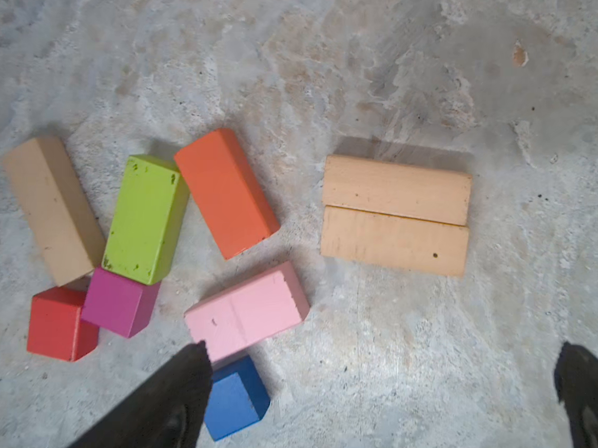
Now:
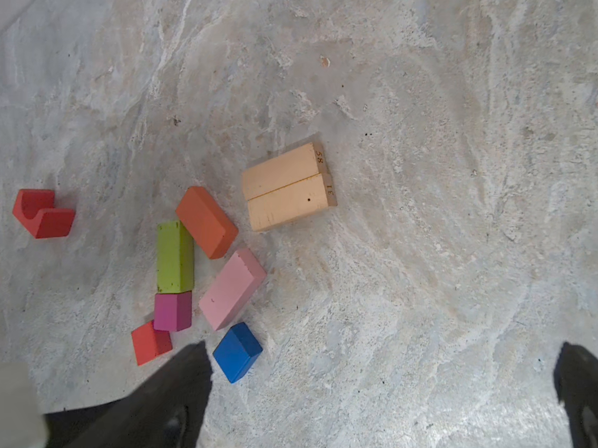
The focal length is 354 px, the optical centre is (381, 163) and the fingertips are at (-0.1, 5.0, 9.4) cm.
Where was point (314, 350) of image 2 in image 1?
[353, 429]
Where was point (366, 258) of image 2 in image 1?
[473, 351]
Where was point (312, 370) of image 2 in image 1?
out of view
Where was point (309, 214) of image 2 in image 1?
[422, 270]
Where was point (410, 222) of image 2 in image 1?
[552, 334]
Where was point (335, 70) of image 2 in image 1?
[532, 78]
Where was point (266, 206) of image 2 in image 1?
[359, 229]
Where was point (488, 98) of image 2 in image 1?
out of view
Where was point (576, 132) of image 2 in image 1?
out of view
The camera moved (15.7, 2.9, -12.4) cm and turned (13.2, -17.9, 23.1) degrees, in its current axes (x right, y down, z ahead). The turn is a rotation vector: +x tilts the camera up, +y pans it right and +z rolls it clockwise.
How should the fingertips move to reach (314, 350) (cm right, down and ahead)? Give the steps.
In image 1: (353, 429)
Lens distortion: small
Corrected for the turn = (353, 429) rotated by (-13.2, 17.9, -23.1) degrees = (638, 578)
Shift in x = 638 - 314 = 324 px
Pixels from centre = 638 - 381 = 257 px
Depth = (focal length · move right - pixels from centre · move ahead) / shift = (354 · 15.7 - 257 · (-12.4)) / 324 = (5557.8 - (-3186.8)) / 324 = 8744.6 / 324 = 27.0 cm
Right of the camera ≈ -5.0 cm
Down from the camera ≈ 13.3 cm
From the fingertips = (right, down, depth) - fingertips = (-5.0, 13.3, 27.0) - (-0.1, 5.0, 9.4) = (-4.9, 8.3, 17.6) cm
Between the fingers? no
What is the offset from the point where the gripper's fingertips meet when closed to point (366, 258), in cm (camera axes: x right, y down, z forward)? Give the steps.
In image 1: (473, 351)
Lens distortion: small
Corrected for the turn = (473, 351) rotated by (-13.2, 17.9, -23.1) degrees = (755, 423)
Shift in x = 755 - 366 = 389 px
Pixels from centre = 755 - 381 = 374 px
Depth = (focal length · move right - pixels from centre · move ahead) / shift = (354 · 15.7 - 374 · (-12.4)) / 389 = (5557.8 - (-4637.6)) / 389 = 10195.4 / 389 = 26.2 cm
Right of the camera ≈ -1.1 cm
Down from the camera ≈ 6.6 cm
From the fingertips = (right, down, depth) - fingertips = (-1.1, 6.6, 26.2) - (-0.1, 5.0, 9.4) = (-1.0, 1.6, 16.8) cm
Between the fingers? no
